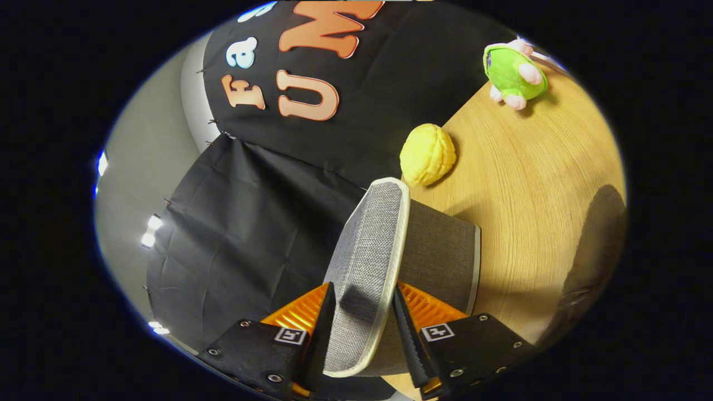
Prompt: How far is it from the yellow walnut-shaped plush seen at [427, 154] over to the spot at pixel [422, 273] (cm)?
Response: 28.6 centimetres

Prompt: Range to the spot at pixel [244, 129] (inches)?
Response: 34.9 inches

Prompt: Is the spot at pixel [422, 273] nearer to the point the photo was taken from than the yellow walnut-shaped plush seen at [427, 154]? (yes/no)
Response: Yes

